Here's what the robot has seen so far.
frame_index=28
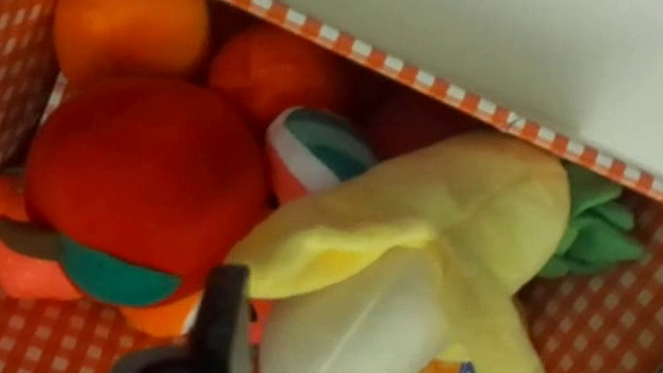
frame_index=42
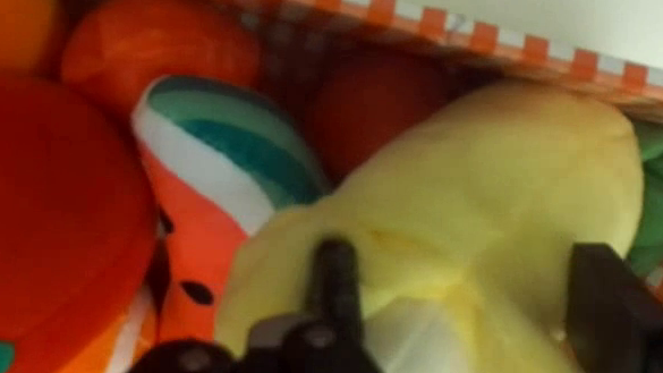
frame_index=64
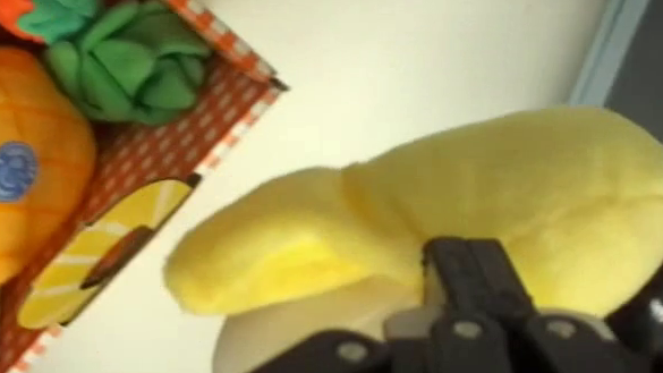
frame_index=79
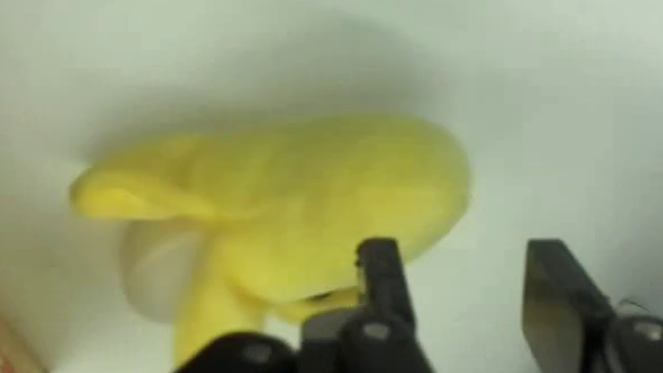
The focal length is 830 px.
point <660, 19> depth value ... 0.327 meters.
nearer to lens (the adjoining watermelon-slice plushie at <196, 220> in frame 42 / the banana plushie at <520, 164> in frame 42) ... The banana plushie.
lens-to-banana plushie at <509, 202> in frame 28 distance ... 0.262 meters.
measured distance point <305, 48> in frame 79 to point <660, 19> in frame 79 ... 0.139 meters.
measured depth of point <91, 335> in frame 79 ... 0.314 meters.
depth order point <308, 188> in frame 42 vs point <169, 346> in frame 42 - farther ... Point <308, 188> in frame 42.
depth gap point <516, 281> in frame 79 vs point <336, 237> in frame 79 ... 0.081 meters.
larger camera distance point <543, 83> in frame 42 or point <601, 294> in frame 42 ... Point <543, 83> in frame 42.
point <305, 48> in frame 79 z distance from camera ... 0.306 meters.
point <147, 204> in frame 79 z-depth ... 0.279 meters.
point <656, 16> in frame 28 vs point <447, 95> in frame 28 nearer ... Point <447, 95> in frame 28.
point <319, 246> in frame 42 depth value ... 0.164 meters.
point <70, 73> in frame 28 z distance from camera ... 0.293 meters.
